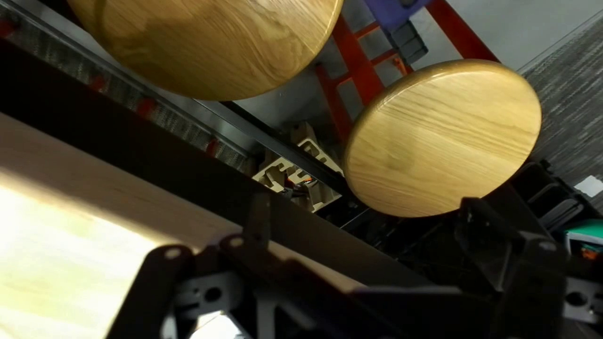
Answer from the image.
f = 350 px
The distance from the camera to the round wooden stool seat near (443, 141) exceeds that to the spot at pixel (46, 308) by thirty-two centimetres.
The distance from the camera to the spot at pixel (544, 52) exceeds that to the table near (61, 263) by eighty-eight centimetres.
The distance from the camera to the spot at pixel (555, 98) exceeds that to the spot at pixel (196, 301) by one hundred seven centimetres.
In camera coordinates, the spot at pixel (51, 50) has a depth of one hundred two centimetres.
